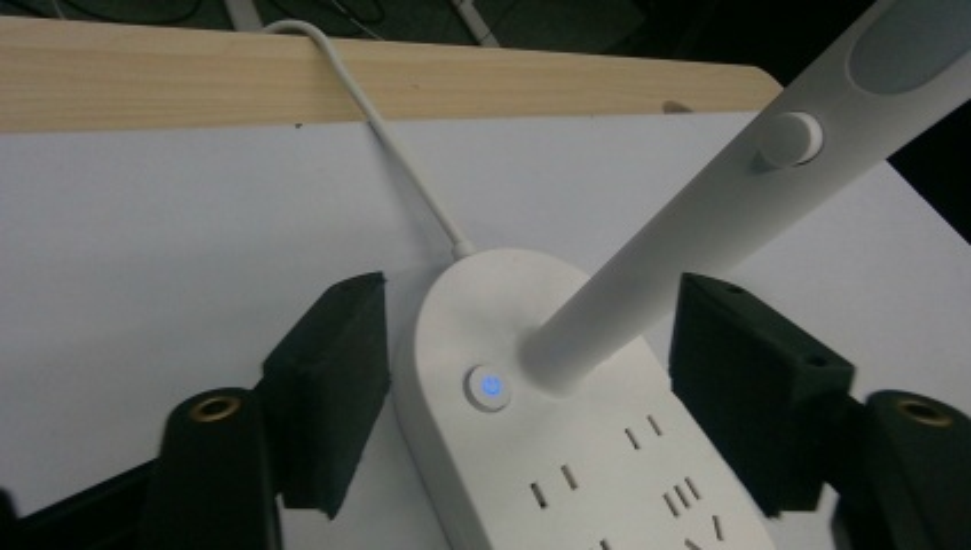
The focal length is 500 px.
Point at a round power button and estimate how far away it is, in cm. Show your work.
Location: (486, 383)
Endpoints: (487, 365), (487, 411)
Size in the image = 411 − 365 = 46 px
Actual size ≈ 1.5 cm
Depth = focal length × actual size / size in the image = 500 × 1.5 / 46 = 16.3 cm
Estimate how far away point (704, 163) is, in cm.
36.7
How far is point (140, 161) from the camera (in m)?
0.194
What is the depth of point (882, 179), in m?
0.489
